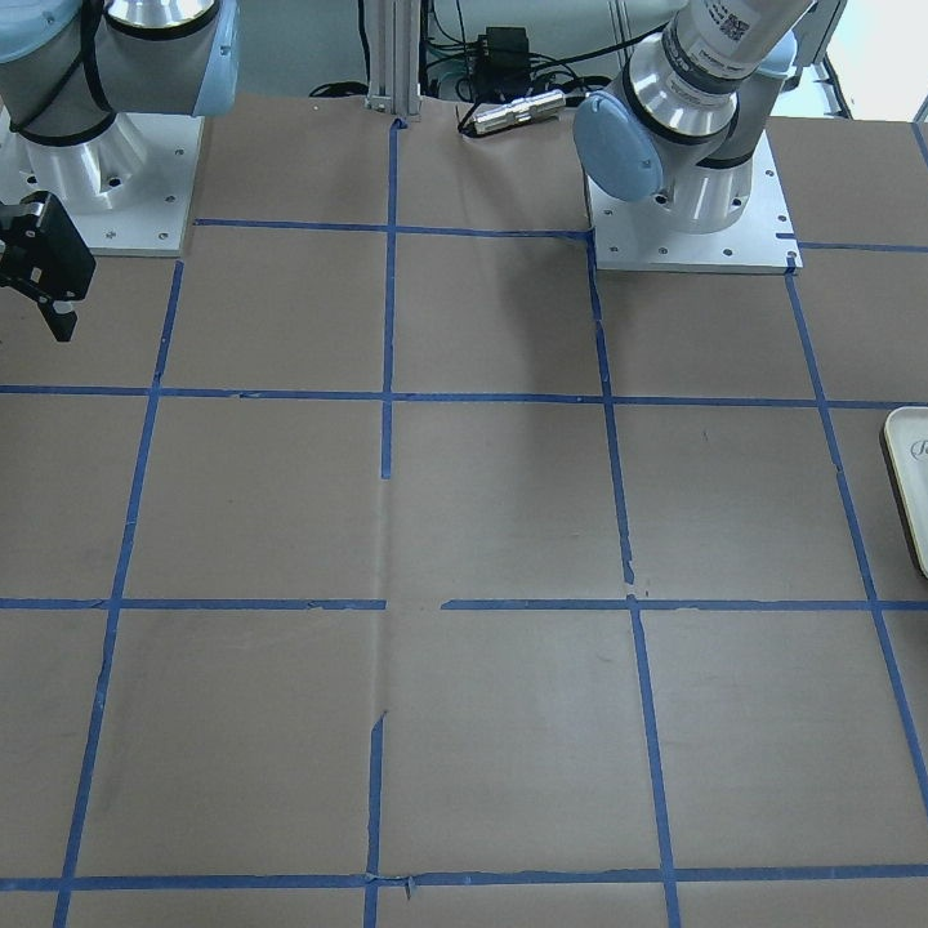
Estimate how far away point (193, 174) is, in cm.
111.3
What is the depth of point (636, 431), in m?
0.962
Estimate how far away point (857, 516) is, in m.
0.922
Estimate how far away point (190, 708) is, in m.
0.801
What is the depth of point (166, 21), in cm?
87.2
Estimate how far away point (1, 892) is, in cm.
71.6
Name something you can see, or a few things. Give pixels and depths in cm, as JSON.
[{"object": "aluminium frame post", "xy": [393, 87], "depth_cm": 115.8}, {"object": "black power adapter", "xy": [503, 50], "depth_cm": 226.8}, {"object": "silver metal cylinder", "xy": [517, 111], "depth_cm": 117.8}]
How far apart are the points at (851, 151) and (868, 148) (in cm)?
2.3
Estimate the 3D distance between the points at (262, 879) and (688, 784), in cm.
37.0
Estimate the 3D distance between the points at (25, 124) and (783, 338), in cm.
87.9
